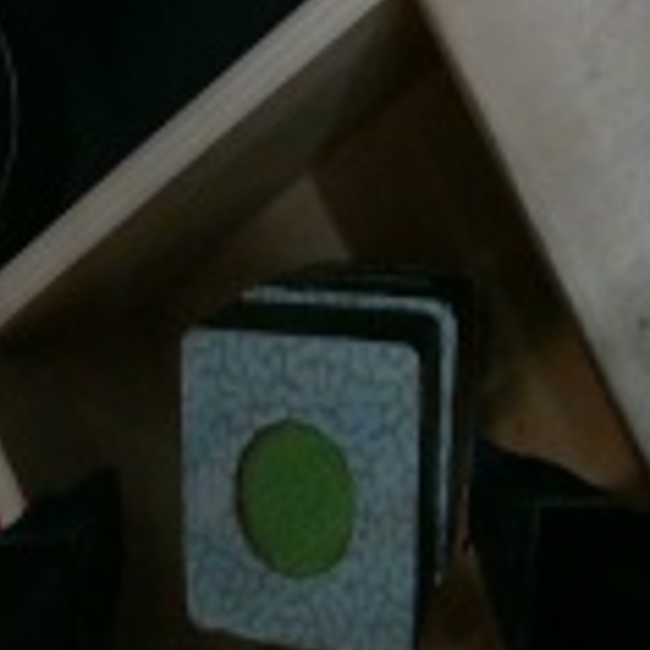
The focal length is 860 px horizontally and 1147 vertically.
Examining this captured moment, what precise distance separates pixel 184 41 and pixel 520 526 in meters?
0.147

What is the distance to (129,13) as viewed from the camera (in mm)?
233

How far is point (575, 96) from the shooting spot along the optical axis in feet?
0.387

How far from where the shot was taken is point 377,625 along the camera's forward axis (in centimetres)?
12.6

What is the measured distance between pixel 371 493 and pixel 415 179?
0.111m

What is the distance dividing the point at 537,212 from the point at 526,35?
0.057 feet

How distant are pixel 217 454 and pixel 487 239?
11.5 cm

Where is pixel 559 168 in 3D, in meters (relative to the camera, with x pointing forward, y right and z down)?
(0.118, 0.031, -0.016)

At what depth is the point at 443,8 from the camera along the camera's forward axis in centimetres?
11.9

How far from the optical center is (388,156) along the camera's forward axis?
22.5cm

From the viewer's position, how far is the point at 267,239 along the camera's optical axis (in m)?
0.229

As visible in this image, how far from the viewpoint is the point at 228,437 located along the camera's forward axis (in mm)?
129

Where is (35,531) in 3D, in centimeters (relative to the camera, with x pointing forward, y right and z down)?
(11.2, -3.9, 2.1)

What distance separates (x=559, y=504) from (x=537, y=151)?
1.40 inches

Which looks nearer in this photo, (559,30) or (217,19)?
(559,30)

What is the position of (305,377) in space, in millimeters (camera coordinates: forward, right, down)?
(126, -3, 6)

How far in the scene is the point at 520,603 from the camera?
129mm

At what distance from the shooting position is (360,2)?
0.432 feet

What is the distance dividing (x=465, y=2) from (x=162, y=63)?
131mm
